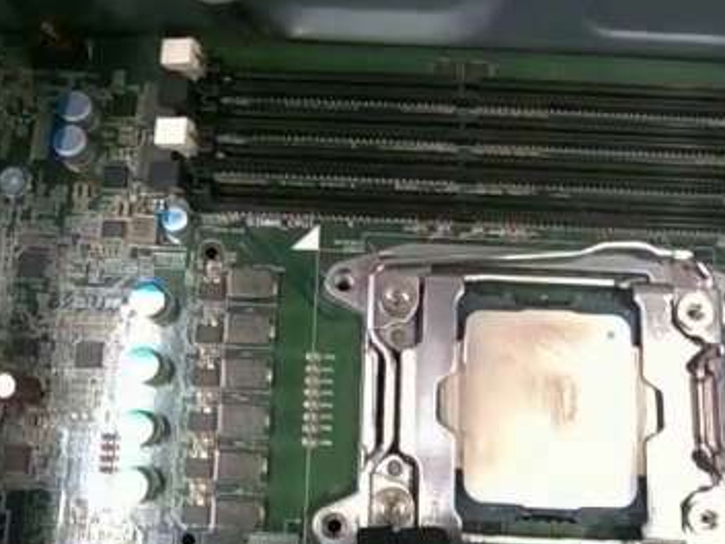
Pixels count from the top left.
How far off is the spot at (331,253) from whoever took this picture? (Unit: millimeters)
197mm.

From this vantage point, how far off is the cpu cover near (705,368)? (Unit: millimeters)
188mm.

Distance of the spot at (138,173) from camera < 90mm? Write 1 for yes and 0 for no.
0

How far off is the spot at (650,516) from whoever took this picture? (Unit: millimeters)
180mm.

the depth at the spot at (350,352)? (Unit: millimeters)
192mm.

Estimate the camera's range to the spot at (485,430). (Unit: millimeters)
182mm.

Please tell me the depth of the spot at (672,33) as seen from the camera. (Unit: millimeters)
203mm.

